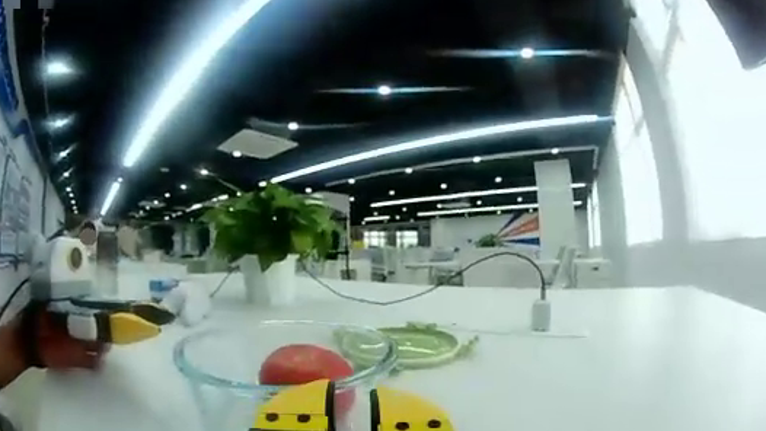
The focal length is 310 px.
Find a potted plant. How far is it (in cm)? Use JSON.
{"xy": [271, 226], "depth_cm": 70.2}
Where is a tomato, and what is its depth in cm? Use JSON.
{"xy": [297, 364], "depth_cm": 20.0}
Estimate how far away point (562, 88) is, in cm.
292.0
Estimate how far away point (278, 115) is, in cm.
376.0
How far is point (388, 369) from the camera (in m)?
0.181
